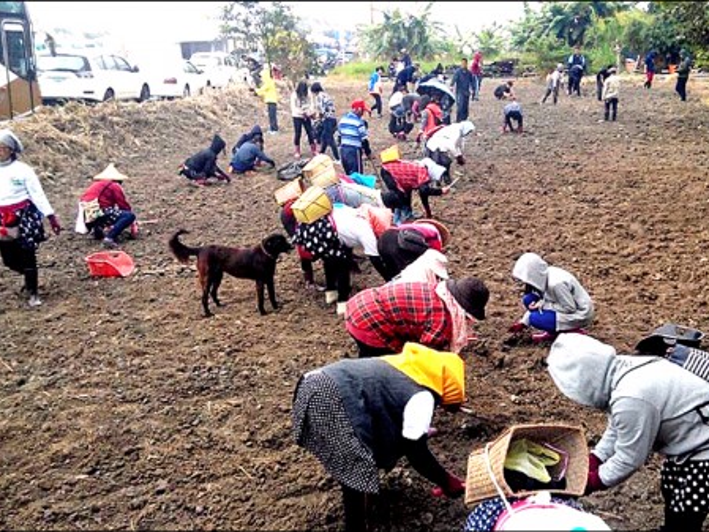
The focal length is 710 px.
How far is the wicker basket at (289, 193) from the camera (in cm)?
704.7
